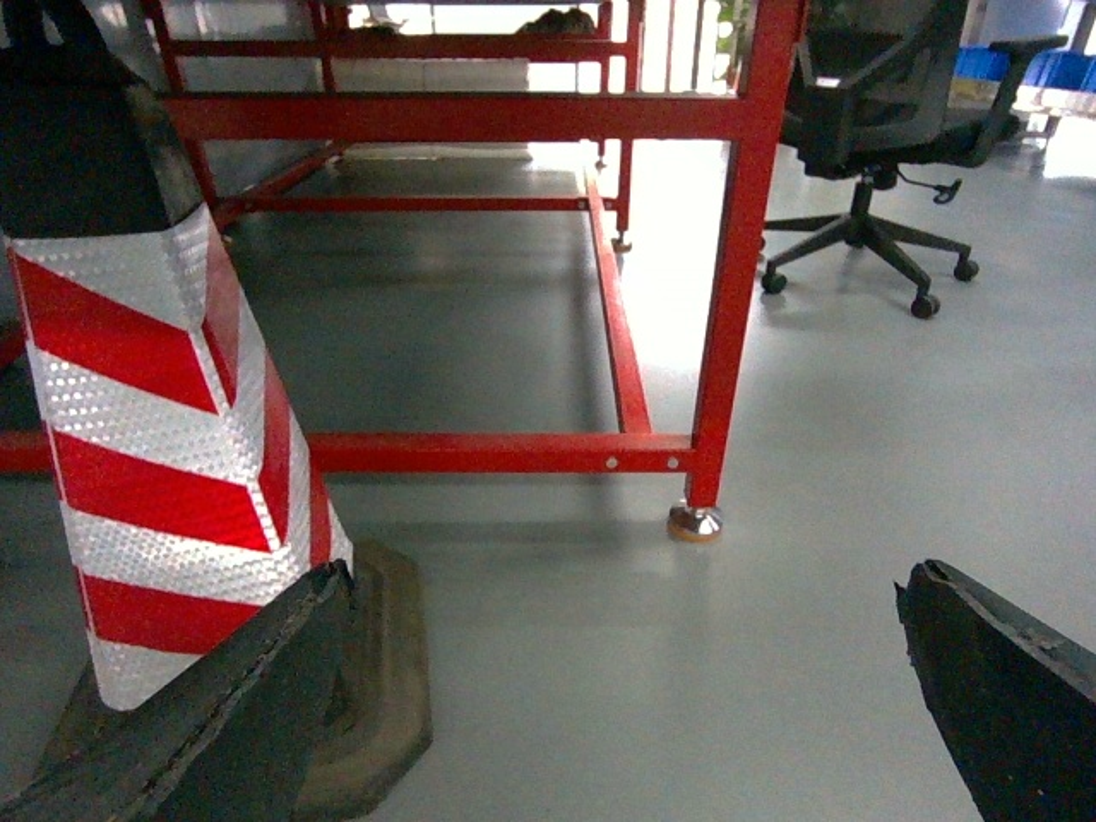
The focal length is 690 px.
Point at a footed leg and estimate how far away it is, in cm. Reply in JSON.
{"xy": [694, 519], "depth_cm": 95.3}
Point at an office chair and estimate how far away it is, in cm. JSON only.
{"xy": [874, 103], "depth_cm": 145.8}
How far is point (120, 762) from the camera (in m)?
0.062
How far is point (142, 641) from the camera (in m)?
0.585
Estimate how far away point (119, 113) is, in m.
0.442
